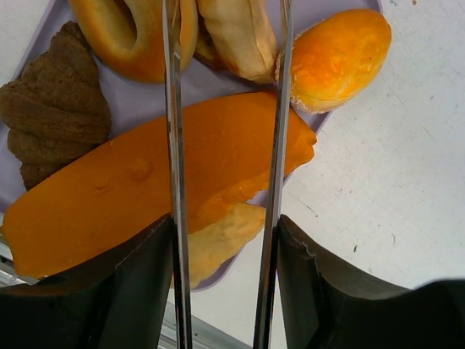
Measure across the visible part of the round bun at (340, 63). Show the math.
Actual size ≈ 5.5 cm
Opposite edges: (317, 24), (357, 92)
Size in pixels = sqrt((357 - 317)^2 + (92 - 24)^2) = 79 px
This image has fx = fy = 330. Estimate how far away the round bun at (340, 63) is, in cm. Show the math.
Distance from the camera = focal length * actual size / size in pixels = 330 * 5.5 / 79 = 23.0 cm
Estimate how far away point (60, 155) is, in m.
0.224
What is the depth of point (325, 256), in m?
0.096
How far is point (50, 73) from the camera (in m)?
0.210
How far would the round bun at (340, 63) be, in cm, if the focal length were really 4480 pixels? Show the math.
Distance from the camera = focal length * actual size / size in pixels = 4480 * 5.5 / 79 = 311.9 cm
